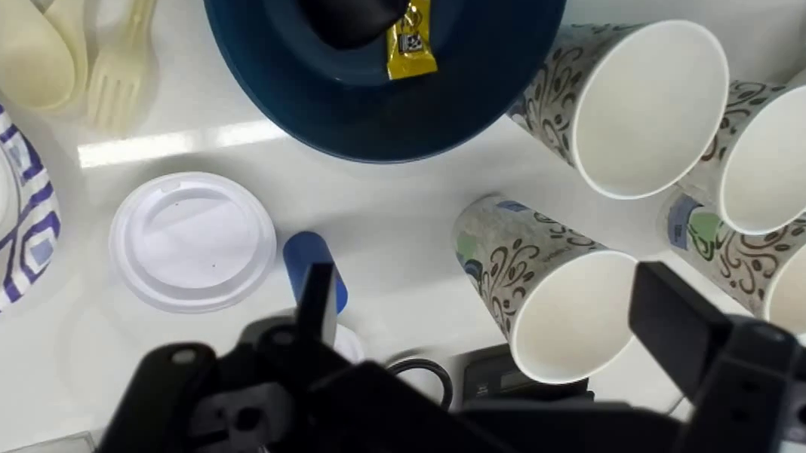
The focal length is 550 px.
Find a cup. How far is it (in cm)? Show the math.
Position in the image: (552, 280)
Endpoints: (457, 258), (629, 340)
Apparent size = √((629 − 457)² + (340 − 258)²) = 191 px
Real size ≈ 11.5 cm
Distance from the camera = focal length × real size ÷ apparent size = 550 × 11.5 ÷ 191 = 33.1 cm
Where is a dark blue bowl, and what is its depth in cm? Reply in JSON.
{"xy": [367, 118], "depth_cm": 31.0}
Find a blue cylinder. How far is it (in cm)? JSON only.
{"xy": [304, 250], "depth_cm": 33.6}
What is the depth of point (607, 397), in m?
0.52
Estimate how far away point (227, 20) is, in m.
0.25
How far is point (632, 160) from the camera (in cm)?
28.5
